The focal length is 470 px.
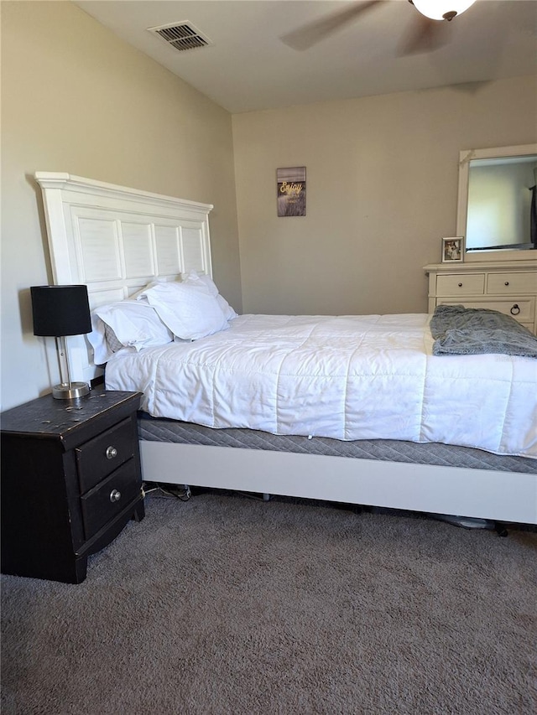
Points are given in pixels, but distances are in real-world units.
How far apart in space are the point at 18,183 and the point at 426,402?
74.2 inches

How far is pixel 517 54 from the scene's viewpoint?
308cm

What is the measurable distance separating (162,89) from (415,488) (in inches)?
113

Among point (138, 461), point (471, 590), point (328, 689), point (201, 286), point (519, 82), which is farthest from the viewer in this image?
point (519, 82)

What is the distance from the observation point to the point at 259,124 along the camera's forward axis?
4.12 metres

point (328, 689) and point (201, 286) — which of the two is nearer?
point (328, 689)

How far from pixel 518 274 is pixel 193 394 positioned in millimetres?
2764

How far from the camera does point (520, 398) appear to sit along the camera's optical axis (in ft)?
5.47

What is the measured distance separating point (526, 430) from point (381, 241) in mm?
2679

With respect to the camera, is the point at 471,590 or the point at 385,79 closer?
the point at 471,590

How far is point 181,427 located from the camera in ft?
6.89

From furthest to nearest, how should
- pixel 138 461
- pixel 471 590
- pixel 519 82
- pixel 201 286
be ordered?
pixel 519 82, pixel 201 286, pixel 138 461, pixel 471 590

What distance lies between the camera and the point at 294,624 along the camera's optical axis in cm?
149

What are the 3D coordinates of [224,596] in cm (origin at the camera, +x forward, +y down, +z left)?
(162, 82, 15)

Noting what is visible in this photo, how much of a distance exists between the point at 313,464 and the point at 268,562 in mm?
415

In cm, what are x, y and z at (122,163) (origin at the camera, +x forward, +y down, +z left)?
(270, -112, 84)

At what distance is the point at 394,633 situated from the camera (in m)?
1.44

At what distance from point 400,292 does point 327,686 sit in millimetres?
3307

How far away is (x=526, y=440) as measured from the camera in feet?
5.52

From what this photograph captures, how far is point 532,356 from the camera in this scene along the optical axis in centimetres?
173

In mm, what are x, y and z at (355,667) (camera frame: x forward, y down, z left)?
(1323, 876, -245)

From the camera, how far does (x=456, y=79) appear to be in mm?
3512

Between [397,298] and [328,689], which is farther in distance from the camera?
[397,298]
